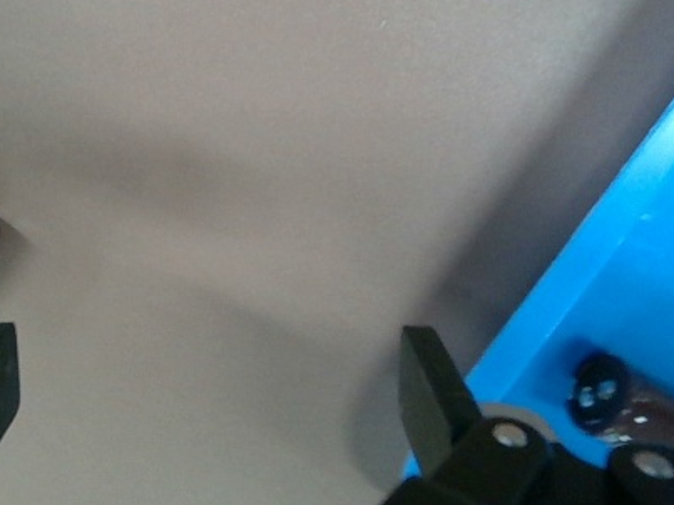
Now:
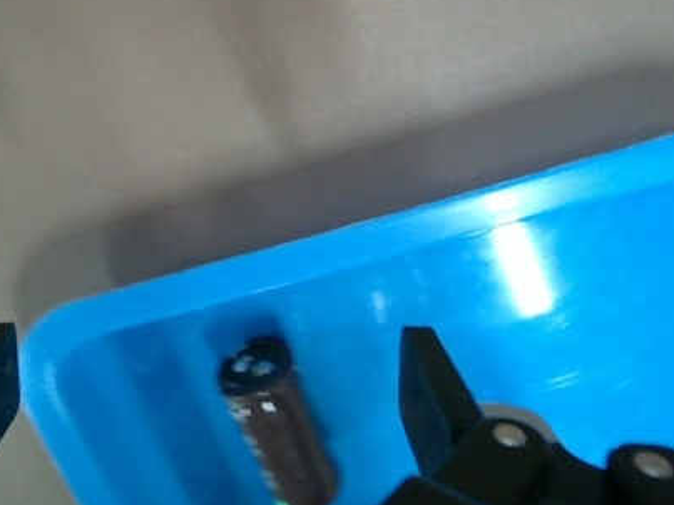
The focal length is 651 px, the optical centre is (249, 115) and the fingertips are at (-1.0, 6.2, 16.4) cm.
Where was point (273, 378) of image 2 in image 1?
[623, 393]
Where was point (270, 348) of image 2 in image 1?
[597, 367]
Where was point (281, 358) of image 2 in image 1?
[614, 369]
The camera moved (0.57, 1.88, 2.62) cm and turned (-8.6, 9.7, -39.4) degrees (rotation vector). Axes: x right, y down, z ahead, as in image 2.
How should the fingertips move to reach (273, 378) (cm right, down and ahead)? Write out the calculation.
In image 1: (623, 393)
Lens distortion: small, but there's too little parallax to triangulate reliably
Estimated depth ≈ 22.4 cm
Right of the camera = (x - centre x) · depth / focal length = (273 - 249) · 22.4 / 651 = 0.8 cm
Down from the camera = (y - centre y) · depth / focal length = (378 - 115) · 22.4 / 651 = 9.0 cm
Offset = (right, down, depth) - fingertips = (0.8, 9.0, 22.4) - (-1.0, 6.2, 16.4) = (1.8, 2.8, 6.0) cm
Would closing now pinch that exact spot? no
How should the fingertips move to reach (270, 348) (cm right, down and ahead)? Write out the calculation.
In image 1: (597, 367)
Lens distortion: small, but there's too little parallax to triangulate reliably
Estimated depth ≈ 23.9 cm
Right of the camera = (x - centre x) · depth / focal length = (270 - 249) · 23.9 / 651 = 0.8 cm
Down from the camera = (y - centre y) · depth / focal length = (348 - 115) · 23.9 / 651 = 8.6 cm
Offset = (right, down, depth) - fingertips = (0.8, 8.6, 23.9) - (-1.0, 6.2, 16.4) = (1.8, 2.4, 7.5) cm
Would closing now pinch that exact spot? no
